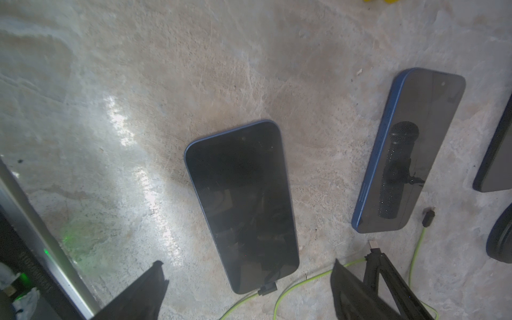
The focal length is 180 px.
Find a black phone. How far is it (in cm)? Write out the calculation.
Pixel: (235, 163)
Opposite edges: (207, 221), (289, 192)
Apparent size = sqrt((289 - 207)^2 + (221 - 192)^2) = 87 px
Physical size: about 6.9 cm
Depth = focal length * physical size / apparent size = 180 * 6.9 / 87 = 14.3 cm
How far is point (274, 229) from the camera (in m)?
0.155
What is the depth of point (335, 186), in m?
0.166
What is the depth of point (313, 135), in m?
0.145
